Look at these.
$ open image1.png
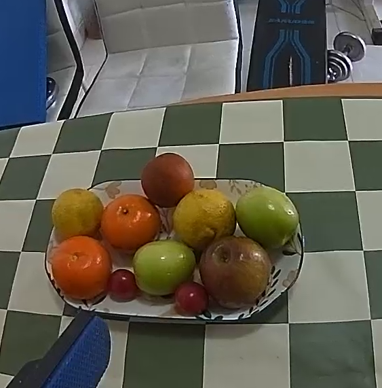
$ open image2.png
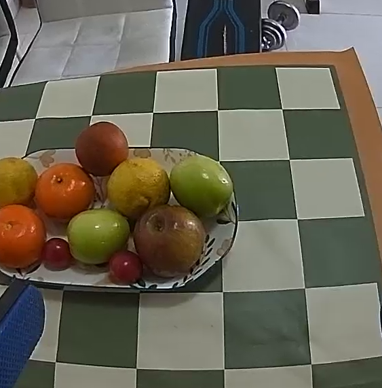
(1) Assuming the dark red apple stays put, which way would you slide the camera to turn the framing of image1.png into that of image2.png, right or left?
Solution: right
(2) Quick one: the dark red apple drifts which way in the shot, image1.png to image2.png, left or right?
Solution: left
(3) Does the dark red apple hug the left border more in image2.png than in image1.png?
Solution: yes
